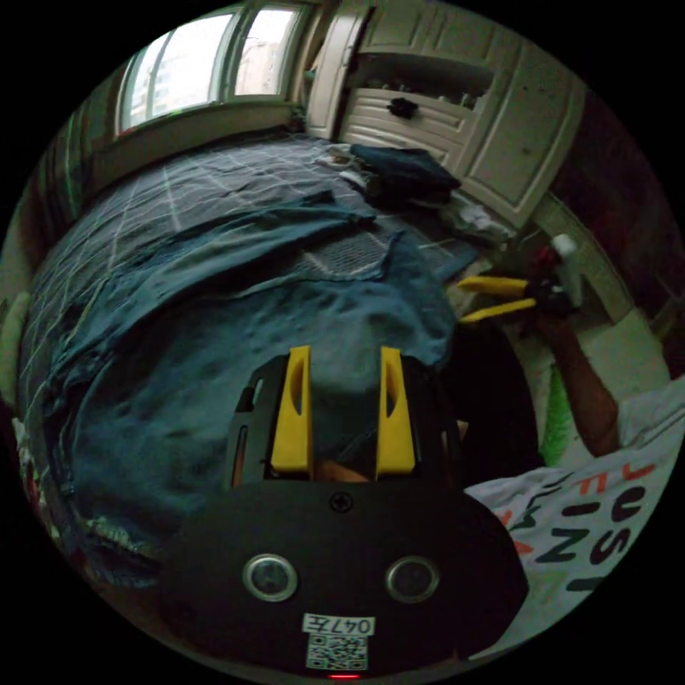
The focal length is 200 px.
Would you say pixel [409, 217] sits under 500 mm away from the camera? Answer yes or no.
no
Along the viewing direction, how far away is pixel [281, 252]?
Depth: 40.0 cm.
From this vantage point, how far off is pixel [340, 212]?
That's 52.3 cm.
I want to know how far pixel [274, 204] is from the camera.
Approximately 55.8 cm.
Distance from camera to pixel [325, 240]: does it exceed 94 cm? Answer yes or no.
no
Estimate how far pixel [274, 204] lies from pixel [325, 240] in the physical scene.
Close to 29.4 cm.
